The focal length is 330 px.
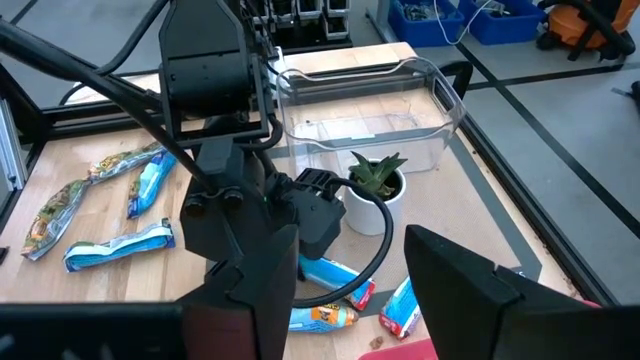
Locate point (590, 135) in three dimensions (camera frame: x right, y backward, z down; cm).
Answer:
(149.4, -177.8, -26.0)

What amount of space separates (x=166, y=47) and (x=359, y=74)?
473mm

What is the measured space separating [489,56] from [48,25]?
11.524 feet

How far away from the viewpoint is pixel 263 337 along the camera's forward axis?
0.064m

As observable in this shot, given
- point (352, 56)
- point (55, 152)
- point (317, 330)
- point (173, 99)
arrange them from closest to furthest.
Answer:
point (173, 99) < point (317, 330) < point (55, 152) < point (352, 56)

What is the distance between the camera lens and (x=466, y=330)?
0.070 metres

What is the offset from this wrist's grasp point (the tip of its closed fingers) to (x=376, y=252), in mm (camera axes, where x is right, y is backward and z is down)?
(62, -314, 73)

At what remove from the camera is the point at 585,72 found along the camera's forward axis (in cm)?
217.8

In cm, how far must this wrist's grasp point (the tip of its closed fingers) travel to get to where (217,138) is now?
16.2

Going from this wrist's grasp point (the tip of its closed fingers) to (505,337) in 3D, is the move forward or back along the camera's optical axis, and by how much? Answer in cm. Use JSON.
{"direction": "back", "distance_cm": 5.1}

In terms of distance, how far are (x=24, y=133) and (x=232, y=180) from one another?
55.4cm

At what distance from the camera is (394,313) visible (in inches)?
14.01

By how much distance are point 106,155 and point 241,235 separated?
1.474 feet

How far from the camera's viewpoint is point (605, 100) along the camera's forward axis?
1973 mm

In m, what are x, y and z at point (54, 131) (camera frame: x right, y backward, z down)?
(-0.469, -0.563, -0.089)

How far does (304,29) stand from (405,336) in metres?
2.186

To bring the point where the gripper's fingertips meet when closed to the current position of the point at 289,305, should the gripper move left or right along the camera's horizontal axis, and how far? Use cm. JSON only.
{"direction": "left", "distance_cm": 1.9}

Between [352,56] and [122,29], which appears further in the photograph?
[122,29]

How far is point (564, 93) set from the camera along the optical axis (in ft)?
6.645

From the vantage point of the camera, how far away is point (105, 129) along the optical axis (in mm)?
575

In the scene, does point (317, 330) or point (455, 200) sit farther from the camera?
point (455, 200)

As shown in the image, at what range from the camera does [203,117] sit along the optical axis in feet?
0.813

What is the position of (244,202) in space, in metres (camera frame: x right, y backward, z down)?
(-0.051, -0.215, 0.013)

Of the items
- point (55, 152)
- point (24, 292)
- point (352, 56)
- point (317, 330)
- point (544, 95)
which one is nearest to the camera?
point (317, 330)

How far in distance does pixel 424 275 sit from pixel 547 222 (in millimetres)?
435

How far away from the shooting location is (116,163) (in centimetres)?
50.6

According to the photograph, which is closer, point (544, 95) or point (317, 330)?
point (317, 330)
